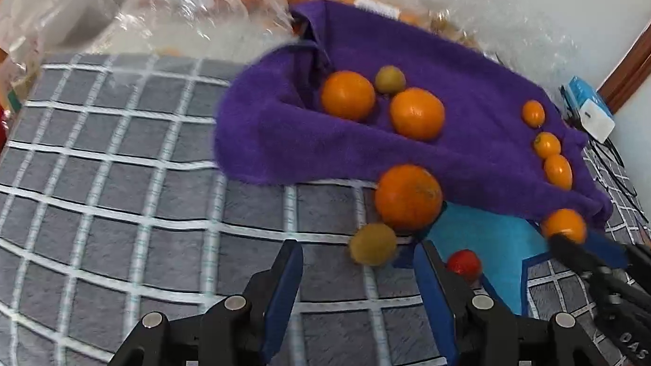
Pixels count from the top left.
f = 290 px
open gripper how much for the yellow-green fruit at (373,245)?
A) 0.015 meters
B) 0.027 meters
B
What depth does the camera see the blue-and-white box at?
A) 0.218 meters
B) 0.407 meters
B
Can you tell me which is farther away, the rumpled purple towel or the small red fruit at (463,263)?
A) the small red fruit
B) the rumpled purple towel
B
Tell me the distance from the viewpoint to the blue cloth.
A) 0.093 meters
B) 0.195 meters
B
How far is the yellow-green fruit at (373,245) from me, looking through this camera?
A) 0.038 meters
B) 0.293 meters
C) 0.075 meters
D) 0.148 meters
D
